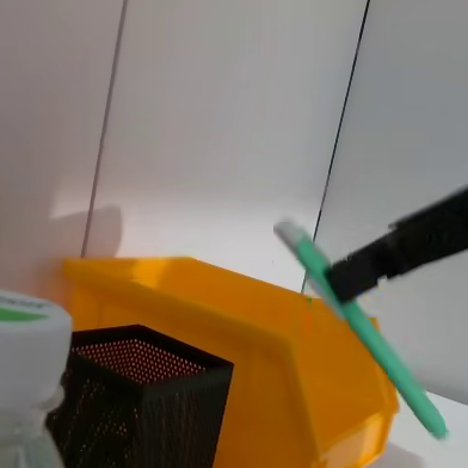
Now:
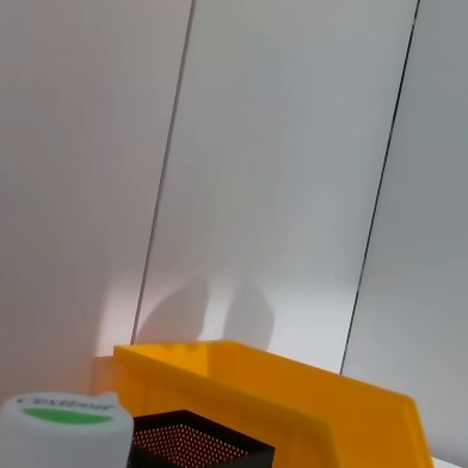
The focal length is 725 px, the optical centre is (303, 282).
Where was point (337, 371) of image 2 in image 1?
[298, 290]
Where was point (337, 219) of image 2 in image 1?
[300, 134]
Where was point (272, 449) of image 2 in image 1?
[231, 365]
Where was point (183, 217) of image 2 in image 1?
[136, 124]
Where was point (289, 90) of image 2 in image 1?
out of view
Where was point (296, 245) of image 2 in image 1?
[257, 160]
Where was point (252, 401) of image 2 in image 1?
[210, 317]
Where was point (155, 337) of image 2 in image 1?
[108, 253]
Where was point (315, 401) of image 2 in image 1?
[276, 320]
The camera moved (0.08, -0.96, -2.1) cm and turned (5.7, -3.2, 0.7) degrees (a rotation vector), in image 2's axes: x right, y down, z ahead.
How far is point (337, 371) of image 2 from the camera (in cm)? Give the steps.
Match in image 1: (298, 290)
Lens distortion: small
With the camera's turn undone = (298, 290) rotated by (-5.7, 3.2, -0.7) degrees = (339, 362)
Disparity in y = 362 − 371 = -9 px, too small to triangulate
Estimated depth ≈ 91.7 cm
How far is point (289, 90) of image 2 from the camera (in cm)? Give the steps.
Match in image 1: out of view, so can't triangulate
Estimated depth ≈ 68.4 cm
